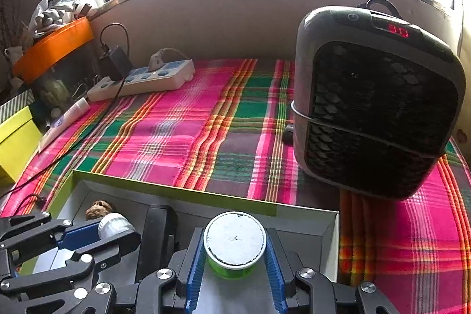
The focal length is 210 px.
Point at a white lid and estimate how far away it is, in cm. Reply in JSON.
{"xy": [234, 237], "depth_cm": 10.9}
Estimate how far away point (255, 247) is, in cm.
10.5
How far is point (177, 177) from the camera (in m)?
0.189
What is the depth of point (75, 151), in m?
0.257
